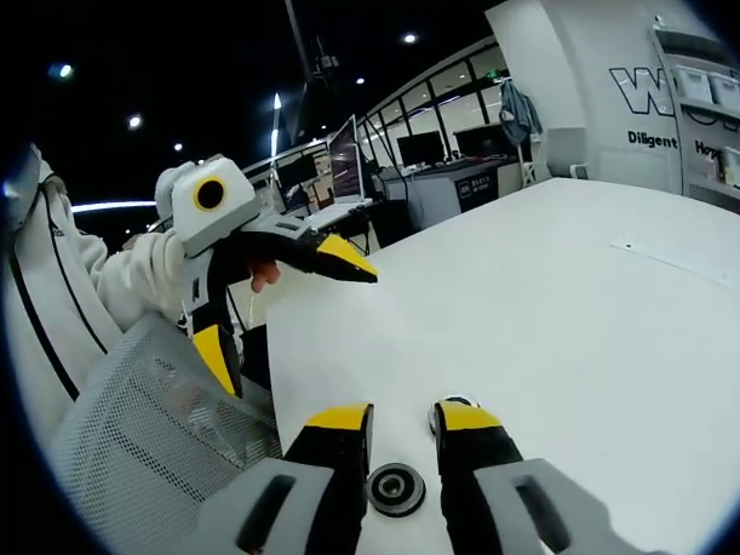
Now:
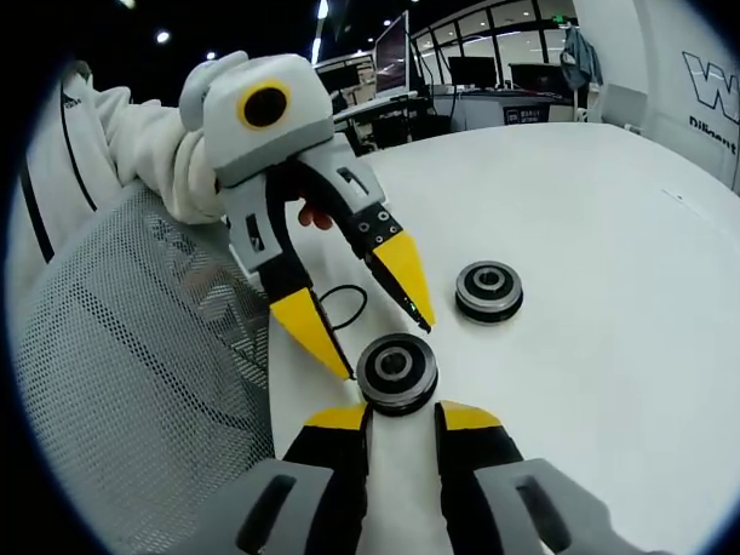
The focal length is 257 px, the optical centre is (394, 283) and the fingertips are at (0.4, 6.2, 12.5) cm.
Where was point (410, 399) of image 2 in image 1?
[405, 508]
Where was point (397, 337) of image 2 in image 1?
[391, 466]
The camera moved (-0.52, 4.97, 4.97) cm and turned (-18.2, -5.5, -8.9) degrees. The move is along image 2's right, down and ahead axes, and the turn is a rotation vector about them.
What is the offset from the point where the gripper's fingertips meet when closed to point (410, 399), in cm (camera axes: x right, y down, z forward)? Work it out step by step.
Same point in image 1: (405, 508)
Lens distortion: too large to triangulate
Depth ≈ 11.2 cm
Right of the camera ≈ 0.7 cm
Down from the camera ≈ 5.5 cm
From the fingertips = (right, down, depth) − fingertips = (0.7, 5.5, 11.2) − (0.4, 6.2, 12.5) = (0.3, -0.7, -1.3) cm
Between the fingers? yes
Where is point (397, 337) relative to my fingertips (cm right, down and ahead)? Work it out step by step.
Same point in image 1: (391, 466)
Lens distortion: too large to triangulate
Depth ≈ 13.9 cm
Right of the camera = (x − centre x) × depth / focal length = (397 − 394) × 13.9 / 257 = 0.2 cm
Down from the camera = (y − centre y) × depth / focal length = (337 − 283) × 13.9 / 257 = 2.9 cm
From the fingertips = (right, down, depth) − fingertips = (0.2, 2.9, 13.9) − (0.4, 6.2, 12.5) = (-0.2, -3.3, 1.4) cm
Between the fingers? no
